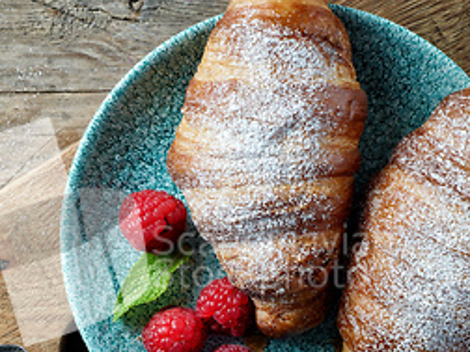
> Ignore everything else; how wide is the fresh raspberry at (x=152, y=220)?
[1] 0.5 centimeters
[2] 2.3 centimeters
[3] 4.9 centimeters
[4] 1.1 centimeters
2
